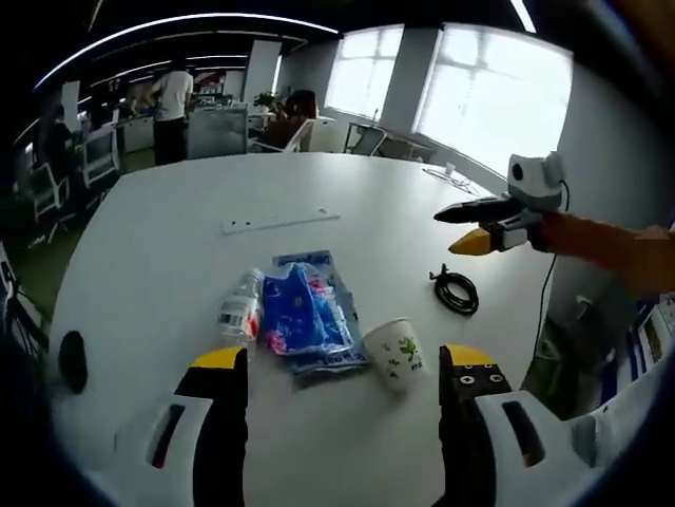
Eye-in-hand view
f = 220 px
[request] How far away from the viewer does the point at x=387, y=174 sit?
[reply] About 100.8 centimetres.
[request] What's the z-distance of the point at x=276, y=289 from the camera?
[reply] About 31.2 centimetres.
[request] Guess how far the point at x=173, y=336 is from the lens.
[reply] Around 22.5 centimetres.
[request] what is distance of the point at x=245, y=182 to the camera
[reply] That's 63.2 centimetres.
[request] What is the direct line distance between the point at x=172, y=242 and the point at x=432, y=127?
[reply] Approximately 290.6 centimetres.
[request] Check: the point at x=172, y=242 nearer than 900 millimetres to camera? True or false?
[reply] True.
